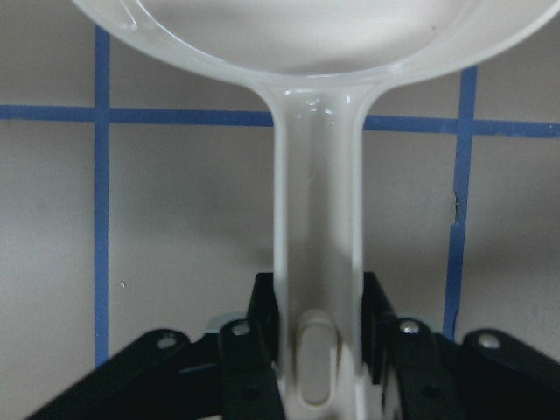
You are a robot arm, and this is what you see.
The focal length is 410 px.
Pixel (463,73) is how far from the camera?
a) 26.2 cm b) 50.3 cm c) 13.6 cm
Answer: a)
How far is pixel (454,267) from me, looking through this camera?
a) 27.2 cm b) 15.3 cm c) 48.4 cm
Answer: a)
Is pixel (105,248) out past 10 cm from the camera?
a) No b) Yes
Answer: b)
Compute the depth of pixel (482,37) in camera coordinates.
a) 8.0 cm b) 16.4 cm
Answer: b)
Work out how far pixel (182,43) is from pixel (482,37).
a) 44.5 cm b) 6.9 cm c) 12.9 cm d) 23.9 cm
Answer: c)
